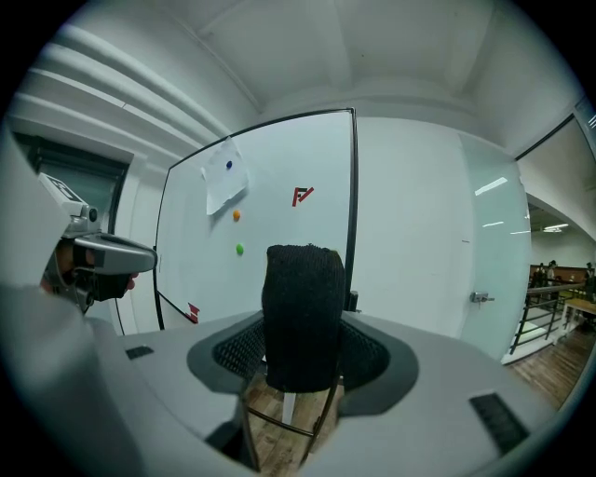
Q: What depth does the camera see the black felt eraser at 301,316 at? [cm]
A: Depth: 8.4 cm.
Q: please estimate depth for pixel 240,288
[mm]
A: It's roughly 437 mm from the lens.
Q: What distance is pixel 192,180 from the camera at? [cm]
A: That's 59.2 cm.
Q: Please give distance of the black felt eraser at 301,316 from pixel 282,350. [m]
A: Just about 0.034 m.
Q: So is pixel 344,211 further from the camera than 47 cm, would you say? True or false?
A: false
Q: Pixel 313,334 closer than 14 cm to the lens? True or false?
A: true
